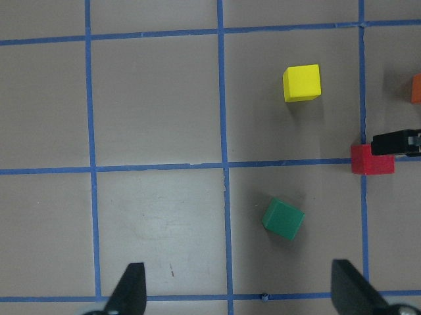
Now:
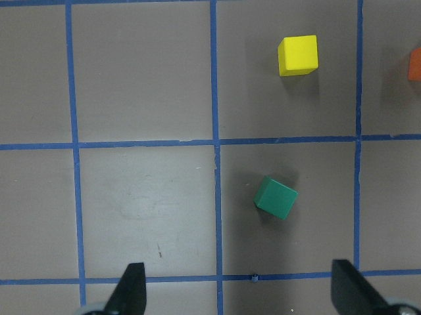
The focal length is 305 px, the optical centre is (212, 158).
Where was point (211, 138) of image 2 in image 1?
[220, 161]
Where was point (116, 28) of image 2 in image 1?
[131, 61]
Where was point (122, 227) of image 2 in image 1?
[136, 247]
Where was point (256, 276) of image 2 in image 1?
[266, 296]
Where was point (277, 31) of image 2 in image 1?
[282, 61]
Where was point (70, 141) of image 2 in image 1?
[88, 165]
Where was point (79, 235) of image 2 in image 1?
[96, 255]
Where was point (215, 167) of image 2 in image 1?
[224, 189]
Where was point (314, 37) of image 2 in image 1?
[317, 66]
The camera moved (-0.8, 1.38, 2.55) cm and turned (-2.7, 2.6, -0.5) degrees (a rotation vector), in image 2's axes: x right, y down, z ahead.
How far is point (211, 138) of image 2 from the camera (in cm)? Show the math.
Match in image 1: (220, 161)
Lens distortion: small
With the camera's turn undone = (220, 161) rotated by (2.7, -2.6, 0.5) degrees = (206, 147)
Shift in y = 147 - 138 = 9 px, too small to triangulate
Estimated depth ≈ 52.3 cm
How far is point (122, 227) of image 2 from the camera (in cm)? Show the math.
Match in image 1: (136, 247)
Lens distortion: small
With the camera's turn undone = (136, 247) rotated by (2.7, -2.6, 0.5) degrees = (121, 232)
Shift in y = 232 - 227 = 5 px, too small to triangulate
Estimated depth ≈ 53.4 cm
